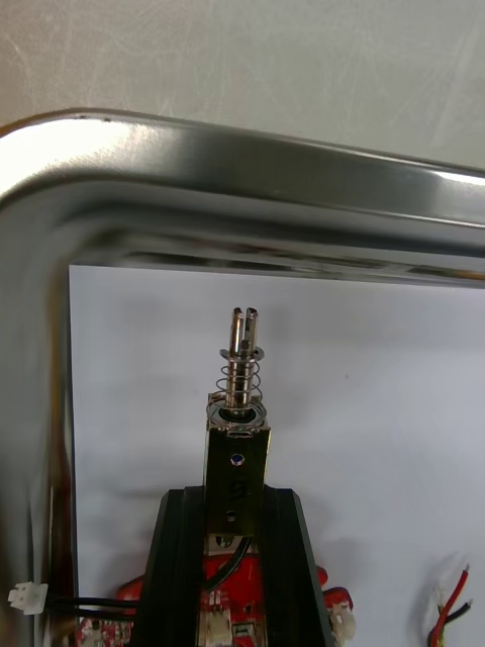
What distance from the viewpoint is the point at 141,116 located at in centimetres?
6.9

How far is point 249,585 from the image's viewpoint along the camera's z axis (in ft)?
0.396

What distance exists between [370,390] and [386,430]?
0.017 m

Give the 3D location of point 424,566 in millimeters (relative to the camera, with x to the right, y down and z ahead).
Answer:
(74, 97, 151)

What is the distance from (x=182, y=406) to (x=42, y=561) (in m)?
0.064

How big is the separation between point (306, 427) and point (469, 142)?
95mm

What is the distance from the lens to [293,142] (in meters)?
0.073

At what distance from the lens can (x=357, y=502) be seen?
0.136 metres

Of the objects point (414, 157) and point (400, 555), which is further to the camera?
point (400, 555)

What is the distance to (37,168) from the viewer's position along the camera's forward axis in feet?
0.223

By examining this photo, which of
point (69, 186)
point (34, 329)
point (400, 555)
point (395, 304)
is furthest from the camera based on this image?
point (400, 555)

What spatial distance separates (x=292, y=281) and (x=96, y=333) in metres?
0.055

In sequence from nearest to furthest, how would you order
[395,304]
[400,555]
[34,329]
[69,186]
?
[69,186]
[34,329]
[395,304]
[400,555]

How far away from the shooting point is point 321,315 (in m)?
0.115

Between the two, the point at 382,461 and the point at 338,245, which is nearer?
the point at 338,245

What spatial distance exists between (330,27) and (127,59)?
0.165 feet

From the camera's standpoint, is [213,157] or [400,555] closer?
[213,157]

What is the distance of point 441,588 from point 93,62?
213 millimetres

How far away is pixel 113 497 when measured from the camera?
0.395 ft

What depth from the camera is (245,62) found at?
0.096 meters

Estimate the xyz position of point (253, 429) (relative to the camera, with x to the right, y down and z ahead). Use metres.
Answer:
(0.005, 0.026, 0.089)

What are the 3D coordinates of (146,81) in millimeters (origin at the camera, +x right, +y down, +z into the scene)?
(-21, -55, 94)

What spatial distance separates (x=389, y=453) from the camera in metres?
0.133
